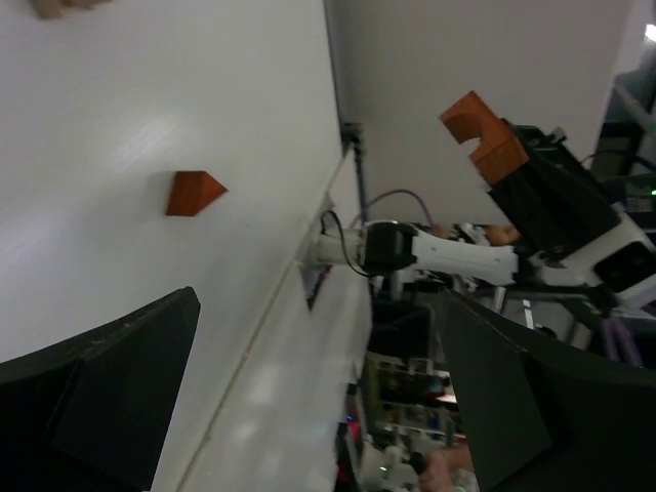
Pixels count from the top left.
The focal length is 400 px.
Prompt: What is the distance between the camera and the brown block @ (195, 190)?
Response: 337 mm

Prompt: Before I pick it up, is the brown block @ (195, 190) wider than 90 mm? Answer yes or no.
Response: no

